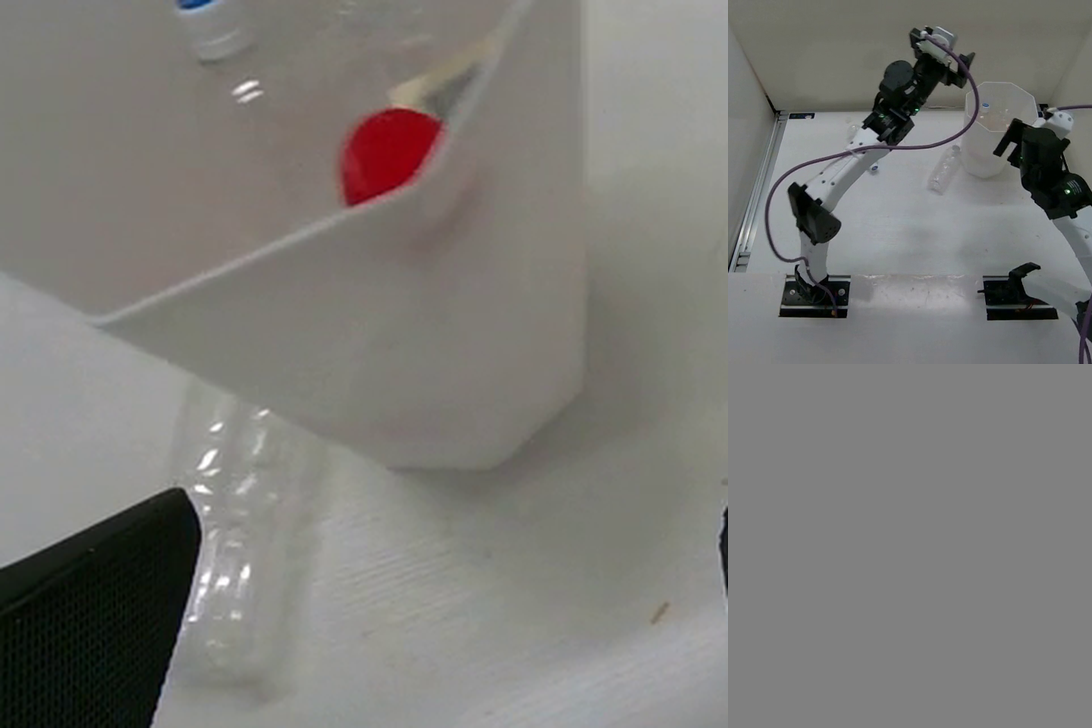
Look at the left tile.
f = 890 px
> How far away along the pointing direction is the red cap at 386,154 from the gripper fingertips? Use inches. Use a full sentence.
Along the gripper's pointing direction, the red cap at 386,154 lies ahead of the fingertips by 4.5 in.
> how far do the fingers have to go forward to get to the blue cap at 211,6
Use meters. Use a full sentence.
Looking down the gripper's axis, the fingertips are behind the blue cap at 211,6 by 0.263 m.
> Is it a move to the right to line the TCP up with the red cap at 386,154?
no
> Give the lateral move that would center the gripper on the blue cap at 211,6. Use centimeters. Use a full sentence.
Centering the tool tip on the blue cap at 211,6 calls for a sideways translation of 10.7 cm left.
